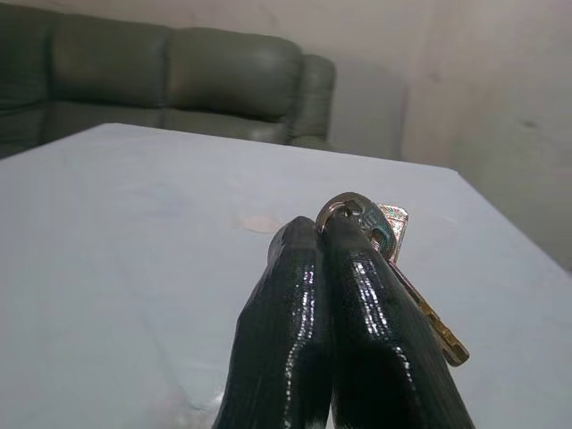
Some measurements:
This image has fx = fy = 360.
The distance between the lens and point 484,260 is 42.4 cm.
The range from the camera to point 151,373 is 22.8 cm.
Point 416,170 and point 198,391 differ in depth, and the closer of them is point 198,391.
By my estimate, point 534,155 is 78.0 cm from the camera.
